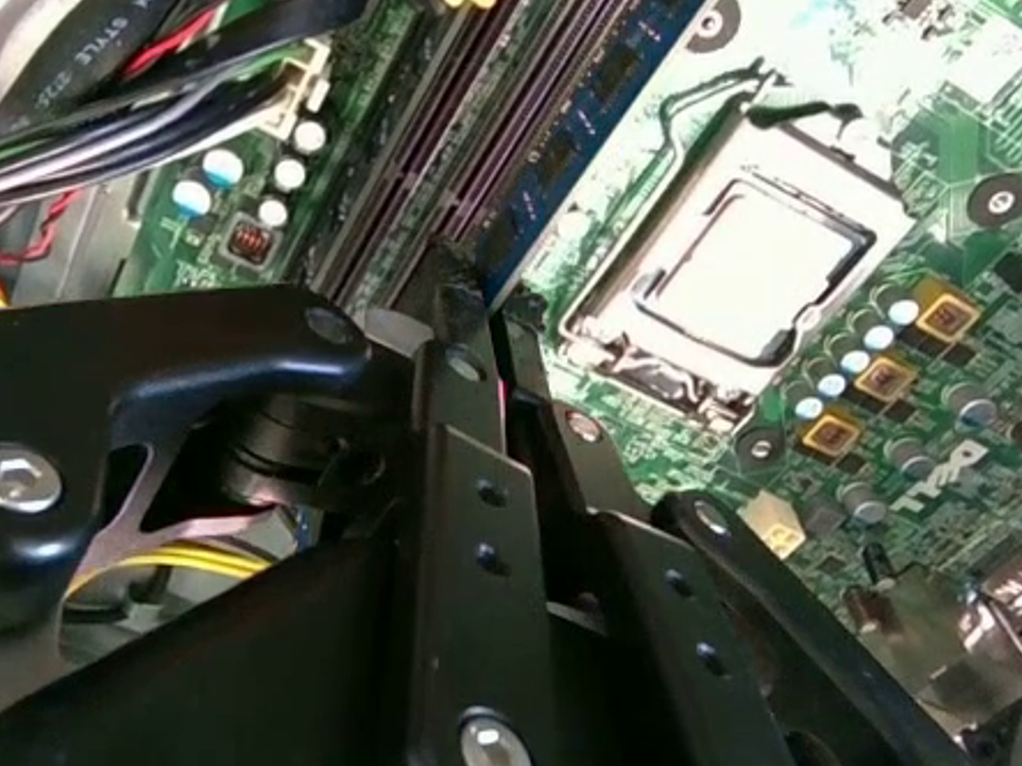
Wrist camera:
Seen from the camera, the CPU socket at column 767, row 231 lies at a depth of 18.6 centimeters.
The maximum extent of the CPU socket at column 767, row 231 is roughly 6.6 centimeters.
